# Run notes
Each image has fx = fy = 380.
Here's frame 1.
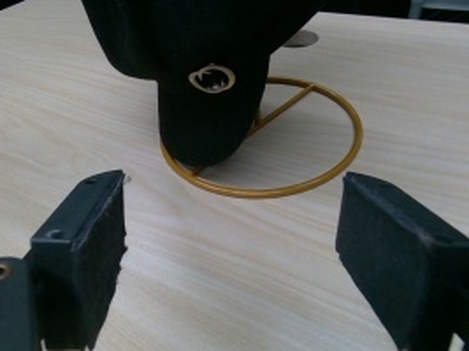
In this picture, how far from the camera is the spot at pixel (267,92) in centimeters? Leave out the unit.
35.8

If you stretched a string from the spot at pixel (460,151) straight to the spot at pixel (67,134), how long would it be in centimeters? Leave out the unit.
31.3

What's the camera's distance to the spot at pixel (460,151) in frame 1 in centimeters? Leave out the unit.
28.2

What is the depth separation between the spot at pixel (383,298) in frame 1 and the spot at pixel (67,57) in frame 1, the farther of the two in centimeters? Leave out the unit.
37.6

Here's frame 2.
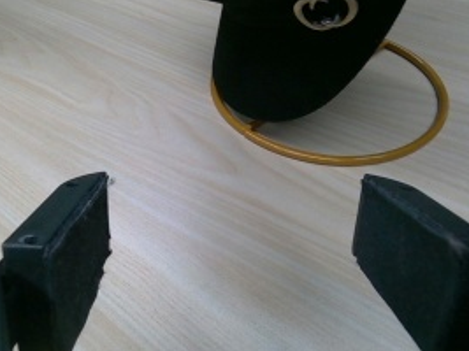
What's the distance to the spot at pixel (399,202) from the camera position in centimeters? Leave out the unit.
8.7

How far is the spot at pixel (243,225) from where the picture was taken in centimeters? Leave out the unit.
19.9

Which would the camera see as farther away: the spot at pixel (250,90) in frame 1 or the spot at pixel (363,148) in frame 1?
spot at pixel (363,148) in frame 1

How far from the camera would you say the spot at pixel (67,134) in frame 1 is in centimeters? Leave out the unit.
33.4

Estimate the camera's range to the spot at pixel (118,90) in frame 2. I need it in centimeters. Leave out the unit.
27.3

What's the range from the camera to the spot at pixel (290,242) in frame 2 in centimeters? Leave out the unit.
19.3

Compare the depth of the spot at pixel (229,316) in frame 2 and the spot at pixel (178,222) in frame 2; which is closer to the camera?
spot at pixel (229,316) in frame 2

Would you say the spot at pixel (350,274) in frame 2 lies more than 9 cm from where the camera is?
yes

